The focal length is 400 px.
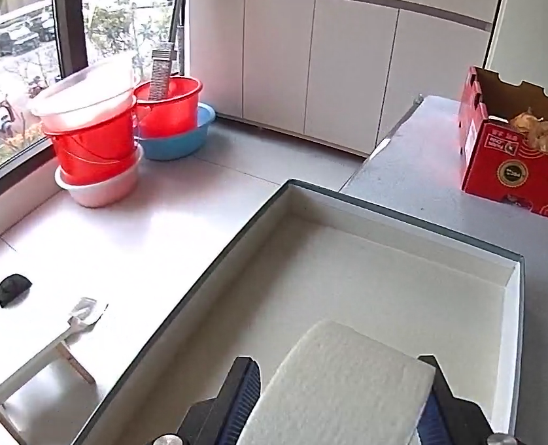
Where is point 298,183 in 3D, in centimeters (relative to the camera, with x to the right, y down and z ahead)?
(2.0, -3.3, 33.8)

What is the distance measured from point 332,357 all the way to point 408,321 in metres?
0.196

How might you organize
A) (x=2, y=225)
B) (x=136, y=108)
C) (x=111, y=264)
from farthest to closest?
(x=136, y=108), (x=2, y=225), (x=111, y=264)

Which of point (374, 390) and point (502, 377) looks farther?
point (502, 377)

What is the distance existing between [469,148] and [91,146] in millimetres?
1105

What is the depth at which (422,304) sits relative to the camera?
0.900ft

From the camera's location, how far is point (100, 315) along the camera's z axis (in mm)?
930

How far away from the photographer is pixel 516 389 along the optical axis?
189mm

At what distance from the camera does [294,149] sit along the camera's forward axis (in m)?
1.556

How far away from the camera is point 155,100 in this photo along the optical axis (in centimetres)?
145.1

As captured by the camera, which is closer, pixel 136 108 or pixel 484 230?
pixel 484 230

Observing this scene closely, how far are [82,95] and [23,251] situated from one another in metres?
0.515

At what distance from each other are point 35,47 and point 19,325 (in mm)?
1013

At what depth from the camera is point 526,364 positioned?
0.232m

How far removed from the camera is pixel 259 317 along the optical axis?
26.5 centimetres

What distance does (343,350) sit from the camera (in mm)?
89

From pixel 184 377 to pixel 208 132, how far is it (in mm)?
1534

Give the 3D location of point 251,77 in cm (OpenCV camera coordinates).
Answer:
(-10.0, -56.5, 149.6)

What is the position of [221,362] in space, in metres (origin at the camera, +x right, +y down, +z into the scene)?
(-0.034, 0.086, 0.238)

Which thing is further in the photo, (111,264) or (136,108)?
(136,108)

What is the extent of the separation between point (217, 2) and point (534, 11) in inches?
43.69

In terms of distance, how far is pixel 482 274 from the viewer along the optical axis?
0.969 ft

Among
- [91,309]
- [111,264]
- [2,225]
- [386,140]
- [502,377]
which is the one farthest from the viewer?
[2,225]
